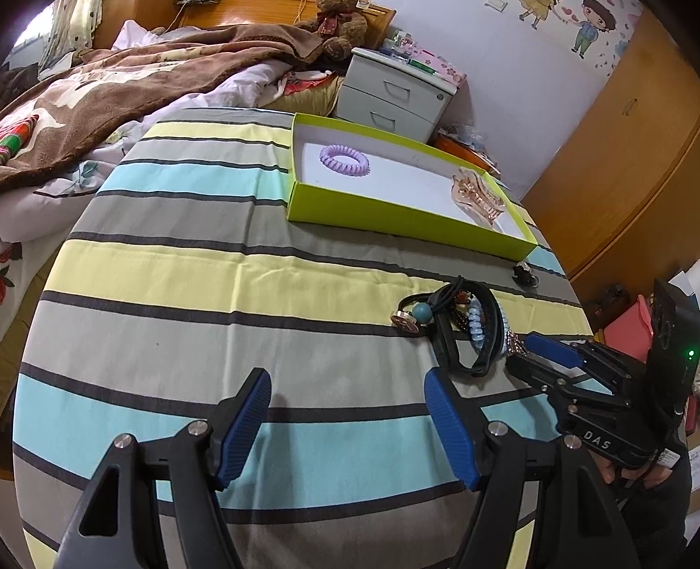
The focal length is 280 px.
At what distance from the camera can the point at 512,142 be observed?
3.710 ft

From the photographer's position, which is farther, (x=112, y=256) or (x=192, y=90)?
(x=192, y=90)

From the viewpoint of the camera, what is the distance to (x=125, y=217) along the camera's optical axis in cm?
15.3

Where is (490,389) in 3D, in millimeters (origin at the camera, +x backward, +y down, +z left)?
(-172, 74, -102)

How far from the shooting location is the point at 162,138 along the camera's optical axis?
8.74 inches

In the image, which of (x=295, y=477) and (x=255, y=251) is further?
(x=255, y=251)

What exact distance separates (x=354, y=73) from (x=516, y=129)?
34.36 inches

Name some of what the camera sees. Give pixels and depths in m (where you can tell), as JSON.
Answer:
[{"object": "striped cloth", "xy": [215, 278], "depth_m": 0.154}, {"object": "purple coil hair tie", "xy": [345, 161]}, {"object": "small black clip", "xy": [525, 274], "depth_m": 0.254}, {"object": "green box", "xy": [396, 226], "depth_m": 0.218}, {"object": "wooden wardrobe", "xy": [622, 169]}, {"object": "brown blanket", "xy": [102, 92]}]

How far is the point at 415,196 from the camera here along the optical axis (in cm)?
27.9

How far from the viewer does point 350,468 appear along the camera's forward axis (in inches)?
4.58

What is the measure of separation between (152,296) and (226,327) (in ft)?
0.166

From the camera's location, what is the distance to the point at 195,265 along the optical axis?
0.153 meters

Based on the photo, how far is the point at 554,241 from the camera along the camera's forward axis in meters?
0.834

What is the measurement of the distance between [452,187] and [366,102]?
80.7 centimetres

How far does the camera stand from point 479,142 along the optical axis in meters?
1.139

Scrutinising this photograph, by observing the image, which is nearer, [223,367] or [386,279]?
[223,367]

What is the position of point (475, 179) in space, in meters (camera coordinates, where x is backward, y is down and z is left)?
(-0.296, -0.128, -0.152)

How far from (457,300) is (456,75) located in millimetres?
1237
